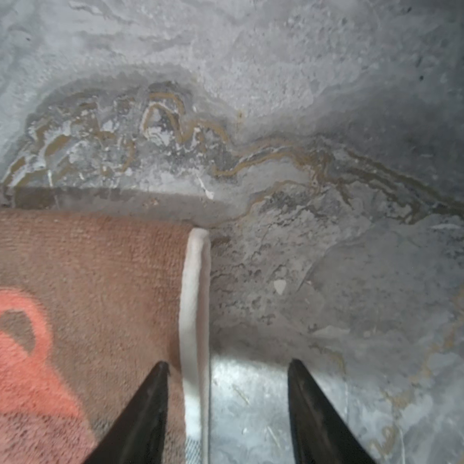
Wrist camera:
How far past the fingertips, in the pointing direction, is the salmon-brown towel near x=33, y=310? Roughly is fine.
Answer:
3 centimetres.
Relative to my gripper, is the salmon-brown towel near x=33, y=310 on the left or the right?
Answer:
Left.
